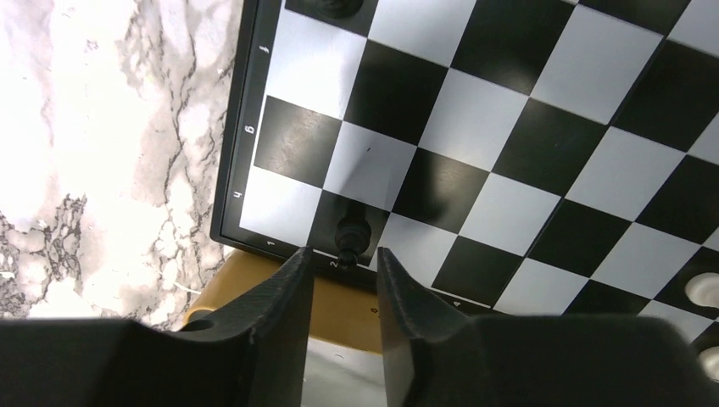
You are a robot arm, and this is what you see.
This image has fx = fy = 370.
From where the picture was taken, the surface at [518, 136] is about 14.2 centimetres away.
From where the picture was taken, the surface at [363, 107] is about 14.3 centimetres away.
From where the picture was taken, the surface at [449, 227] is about 16.3 centimetres away.
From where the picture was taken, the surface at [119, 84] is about 16.6 centimetres away.
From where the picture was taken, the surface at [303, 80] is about 14.1 centimetres away.
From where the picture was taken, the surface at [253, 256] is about 18.4 centimetres away.
